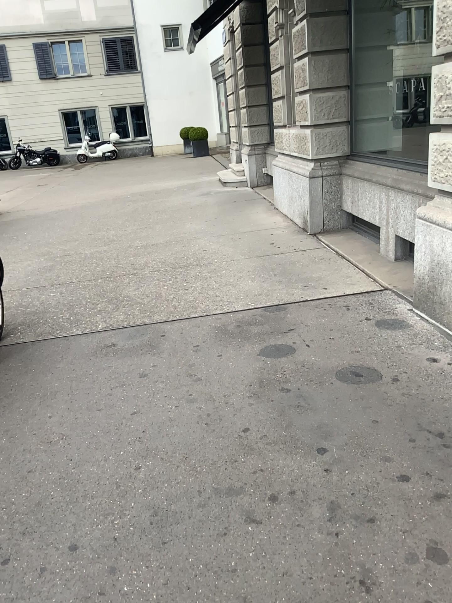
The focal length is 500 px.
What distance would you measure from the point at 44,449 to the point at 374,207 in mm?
3394

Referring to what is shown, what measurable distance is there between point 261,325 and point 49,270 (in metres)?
2.71

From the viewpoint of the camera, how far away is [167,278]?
13.8 feet

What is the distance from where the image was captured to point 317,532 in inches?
54.4

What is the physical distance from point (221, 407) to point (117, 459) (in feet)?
1.60

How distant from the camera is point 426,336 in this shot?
2594mm

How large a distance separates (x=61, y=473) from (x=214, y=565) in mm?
720

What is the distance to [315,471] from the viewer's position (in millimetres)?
1630

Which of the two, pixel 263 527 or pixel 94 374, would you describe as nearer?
pixel 263 527

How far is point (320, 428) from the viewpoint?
6.12 feet

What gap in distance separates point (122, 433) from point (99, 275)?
2.73 m

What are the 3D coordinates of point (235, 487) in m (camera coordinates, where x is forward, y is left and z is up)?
(1.59, -0.03, -0.61)

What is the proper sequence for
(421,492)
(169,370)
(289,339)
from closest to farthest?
1. (421,492)
2. (169,370)
3. (289,339)

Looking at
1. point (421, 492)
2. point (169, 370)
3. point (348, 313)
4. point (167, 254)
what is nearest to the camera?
point (421, 492)

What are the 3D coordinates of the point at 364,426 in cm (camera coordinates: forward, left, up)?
(184, -51, -48)

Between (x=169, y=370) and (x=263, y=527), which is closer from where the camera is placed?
(x=263, y=527)

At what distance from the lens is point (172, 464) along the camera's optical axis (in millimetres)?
1749

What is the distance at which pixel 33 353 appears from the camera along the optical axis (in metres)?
3.00

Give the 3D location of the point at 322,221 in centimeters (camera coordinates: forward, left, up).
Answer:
(498, -97, 73)

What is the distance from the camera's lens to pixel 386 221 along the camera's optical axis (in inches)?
158

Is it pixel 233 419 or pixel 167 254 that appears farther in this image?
pixel 167 254

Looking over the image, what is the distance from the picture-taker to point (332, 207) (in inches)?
195

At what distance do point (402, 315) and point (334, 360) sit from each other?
726 mm
